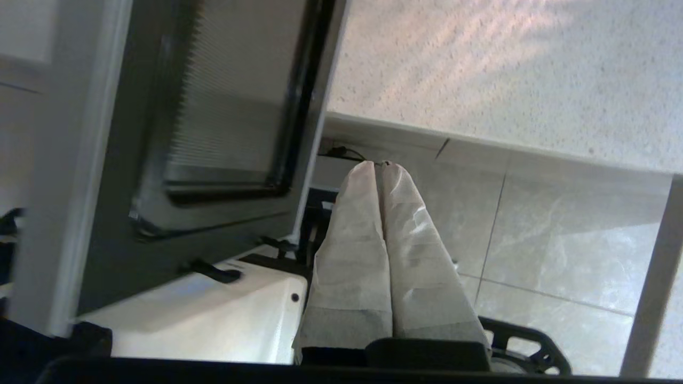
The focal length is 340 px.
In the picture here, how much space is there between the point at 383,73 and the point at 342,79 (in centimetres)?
4.6

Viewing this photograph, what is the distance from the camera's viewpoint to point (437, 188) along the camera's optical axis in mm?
1148

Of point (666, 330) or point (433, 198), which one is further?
point (433, 198)

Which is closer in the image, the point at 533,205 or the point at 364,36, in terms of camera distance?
the point at 364,36

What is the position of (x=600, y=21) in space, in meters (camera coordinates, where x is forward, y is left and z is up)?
(0.332, -0.252, 0.168)

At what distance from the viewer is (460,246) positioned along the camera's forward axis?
1157 mm

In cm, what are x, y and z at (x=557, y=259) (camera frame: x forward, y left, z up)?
(106.3, -67.1, -20.7)

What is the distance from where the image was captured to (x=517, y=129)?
1.165 feet

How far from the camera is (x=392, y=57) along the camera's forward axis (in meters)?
0.375

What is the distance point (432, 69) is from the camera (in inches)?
14.52

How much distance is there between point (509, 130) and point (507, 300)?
0.953 meters

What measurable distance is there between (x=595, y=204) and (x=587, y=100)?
33.61 inches

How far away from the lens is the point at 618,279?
3.412 feet

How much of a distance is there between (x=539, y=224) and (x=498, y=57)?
2.868 ft

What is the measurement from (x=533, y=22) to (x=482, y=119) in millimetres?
107

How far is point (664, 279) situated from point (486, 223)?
79.3 cm

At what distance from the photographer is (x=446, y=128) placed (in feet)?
1.217

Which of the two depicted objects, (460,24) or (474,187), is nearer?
(460,24)

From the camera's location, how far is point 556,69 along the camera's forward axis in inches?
13.53

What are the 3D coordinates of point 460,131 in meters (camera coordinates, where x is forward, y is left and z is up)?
(0.368, -0.126, 0.066)

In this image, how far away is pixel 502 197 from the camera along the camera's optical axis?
1.088m
